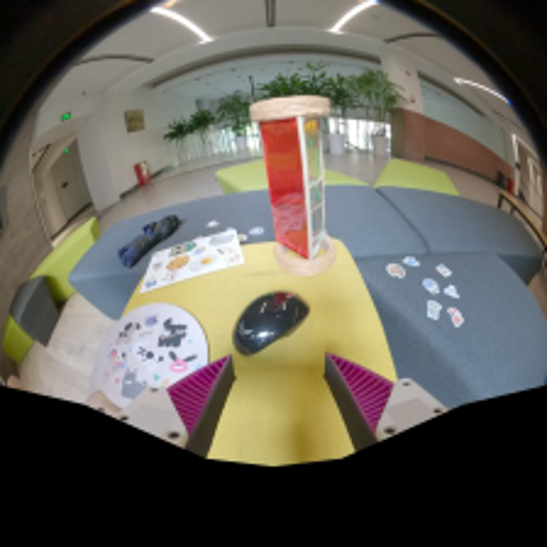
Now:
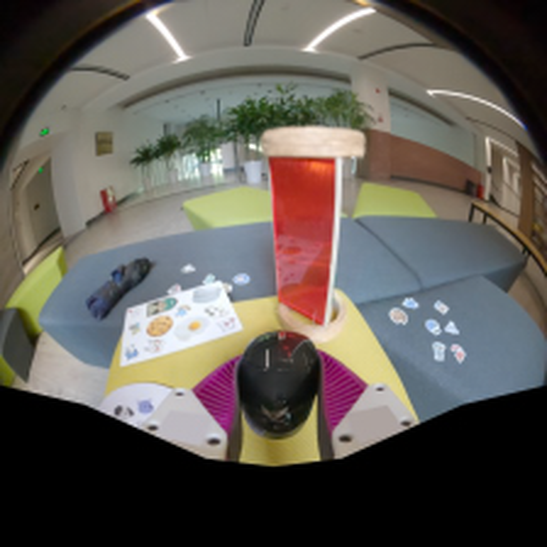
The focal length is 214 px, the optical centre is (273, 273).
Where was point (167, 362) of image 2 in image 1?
[178, 287]
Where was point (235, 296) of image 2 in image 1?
[246, 242]
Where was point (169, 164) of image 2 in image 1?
[204, 138]
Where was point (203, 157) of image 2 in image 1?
[239, 131]
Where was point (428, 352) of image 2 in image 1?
[422, 309]
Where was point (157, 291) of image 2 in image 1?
[182, 240]
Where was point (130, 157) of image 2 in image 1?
[164, 132]
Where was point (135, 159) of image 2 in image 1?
[169, 134]
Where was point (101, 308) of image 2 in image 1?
[131, 257]
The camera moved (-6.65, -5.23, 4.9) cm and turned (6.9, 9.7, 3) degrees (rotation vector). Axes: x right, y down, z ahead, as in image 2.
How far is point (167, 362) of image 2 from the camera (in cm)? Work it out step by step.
In image 1: (178, 287)
Lens distortion: too large to triangulate
Estimated depth ≈ 25.5 cm
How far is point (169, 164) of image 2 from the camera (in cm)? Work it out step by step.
In image 1: (204, 138)
Lens distortion: too large to triangulate
Estimated depth ≈ 483.4 cm
